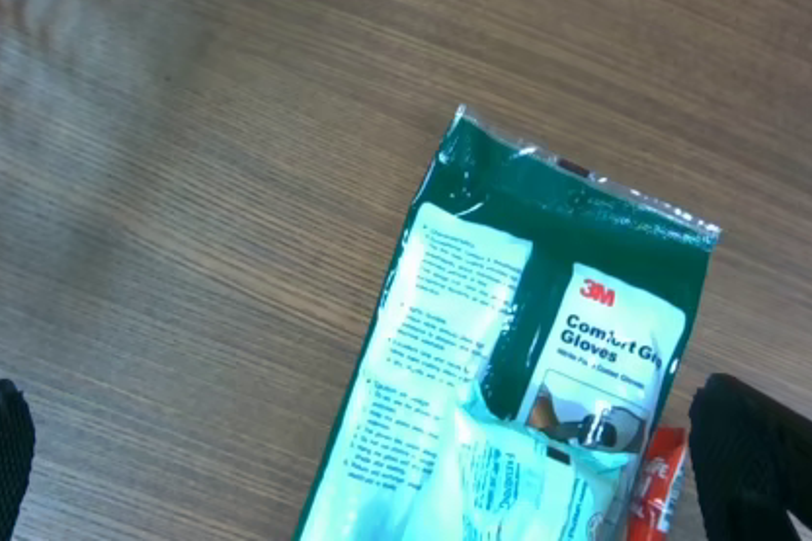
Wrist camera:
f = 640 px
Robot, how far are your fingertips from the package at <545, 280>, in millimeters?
Approx. 192 mm
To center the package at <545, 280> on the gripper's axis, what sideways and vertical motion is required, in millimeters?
Right by 78 mm; down by 81 mm
